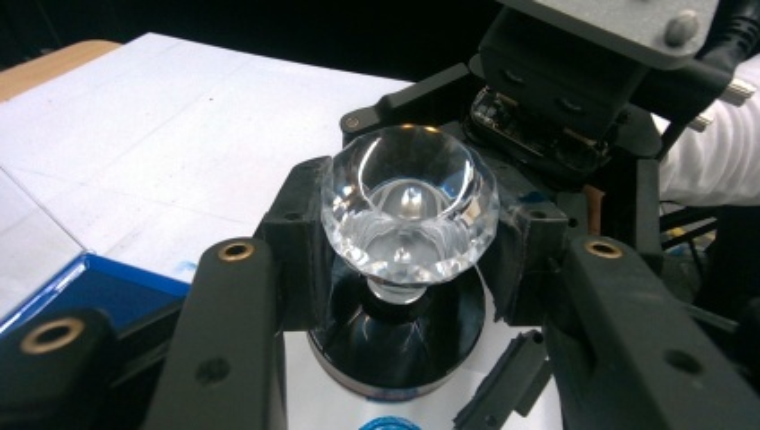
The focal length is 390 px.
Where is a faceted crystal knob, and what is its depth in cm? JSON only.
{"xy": [409, 196], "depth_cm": 8.1}
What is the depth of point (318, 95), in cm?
42.7
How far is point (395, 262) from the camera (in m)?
0.082
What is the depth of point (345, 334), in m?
0.106
